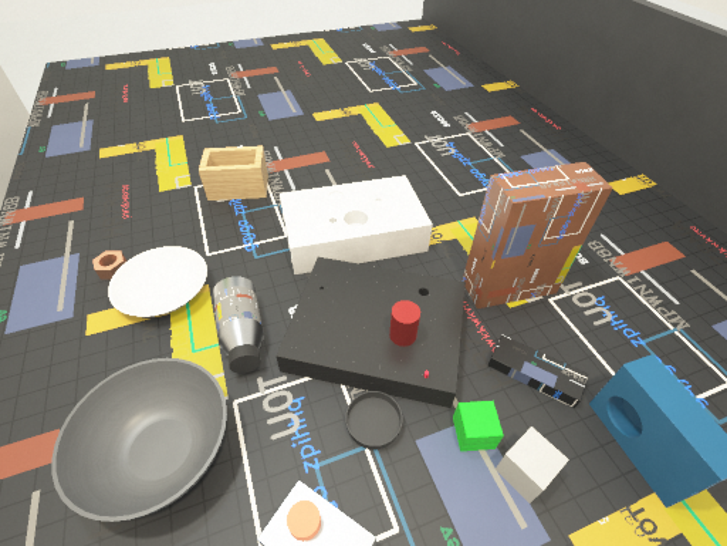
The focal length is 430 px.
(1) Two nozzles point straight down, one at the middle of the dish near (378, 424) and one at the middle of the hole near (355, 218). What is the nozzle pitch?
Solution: approx. 9 inches
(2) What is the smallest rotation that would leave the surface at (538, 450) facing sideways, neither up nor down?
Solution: approx. 90°
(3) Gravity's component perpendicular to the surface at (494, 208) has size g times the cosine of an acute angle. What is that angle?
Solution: approx. 90°
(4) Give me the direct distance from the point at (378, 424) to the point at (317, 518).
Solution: approx. 4 inches
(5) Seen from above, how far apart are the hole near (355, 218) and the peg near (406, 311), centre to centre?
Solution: approx. 7 inches
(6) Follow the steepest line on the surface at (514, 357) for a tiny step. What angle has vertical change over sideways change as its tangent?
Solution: approx. 0°
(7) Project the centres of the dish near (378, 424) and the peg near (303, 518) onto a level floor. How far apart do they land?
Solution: approx. 4 inches
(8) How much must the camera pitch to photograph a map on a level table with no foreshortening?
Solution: approx. 43°
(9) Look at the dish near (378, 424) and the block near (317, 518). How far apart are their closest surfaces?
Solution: approx. 2 inches
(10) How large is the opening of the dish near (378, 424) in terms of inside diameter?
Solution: approx. 2 inches
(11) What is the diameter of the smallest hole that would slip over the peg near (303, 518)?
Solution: approx. 1 inch
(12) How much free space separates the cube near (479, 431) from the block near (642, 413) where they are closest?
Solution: approx. 4 inches
